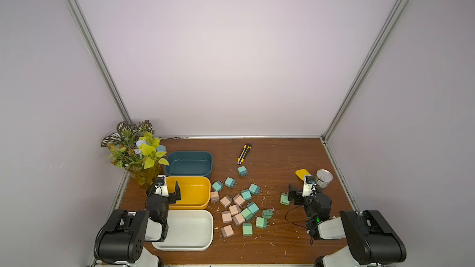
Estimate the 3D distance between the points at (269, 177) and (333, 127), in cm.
50.4
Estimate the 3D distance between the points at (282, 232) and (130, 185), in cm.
77.6
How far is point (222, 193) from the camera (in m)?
0.98
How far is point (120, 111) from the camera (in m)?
1.07
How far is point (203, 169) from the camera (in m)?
1.09
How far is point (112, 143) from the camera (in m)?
0.92
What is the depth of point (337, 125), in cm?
115.0
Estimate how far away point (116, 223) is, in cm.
49.8
